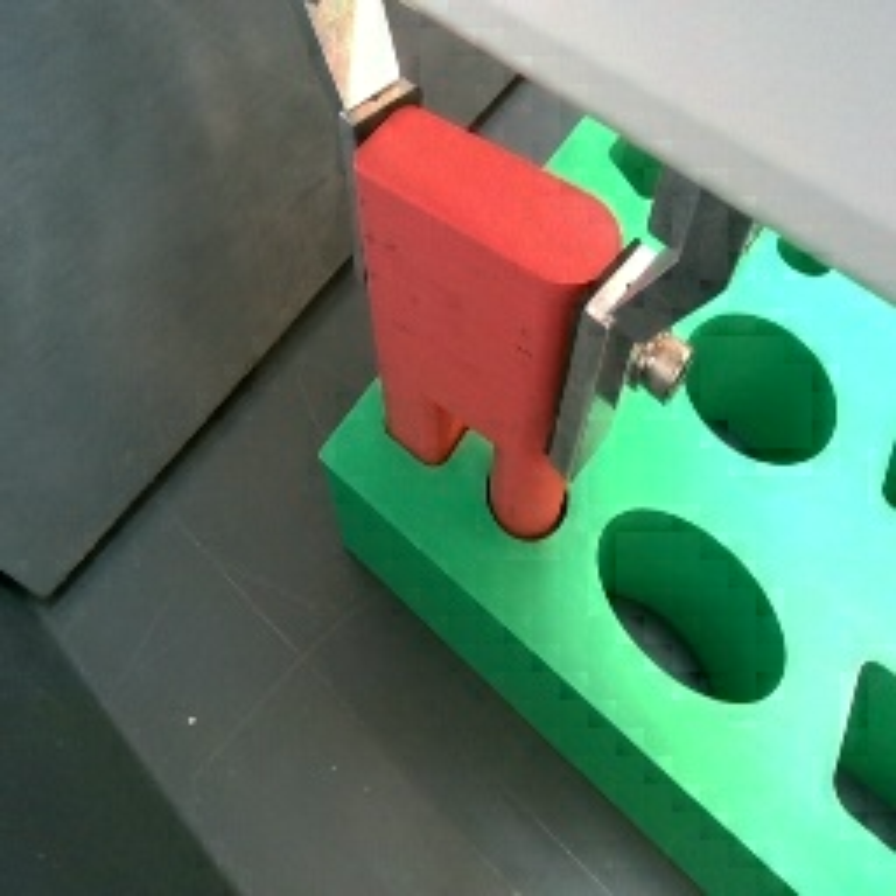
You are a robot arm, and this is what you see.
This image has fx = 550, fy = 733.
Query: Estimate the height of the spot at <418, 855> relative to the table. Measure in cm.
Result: 0.0 centimeters
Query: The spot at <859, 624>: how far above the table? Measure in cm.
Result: 4.9 centimeters
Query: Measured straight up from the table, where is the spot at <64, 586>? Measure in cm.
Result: 0.0 centimeters
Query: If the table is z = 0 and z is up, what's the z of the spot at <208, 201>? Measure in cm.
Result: 5.2 centimeters
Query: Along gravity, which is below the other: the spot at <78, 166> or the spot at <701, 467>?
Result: the spot at <701, 467>
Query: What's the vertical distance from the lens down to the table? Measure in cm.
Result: 20.5 centimeters
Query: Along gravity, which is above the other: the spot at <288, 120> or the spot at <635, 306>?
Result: the spot at <635, 306>
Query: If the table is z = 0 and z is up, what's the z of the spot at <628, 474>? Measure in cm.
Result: 5.0 centimeters
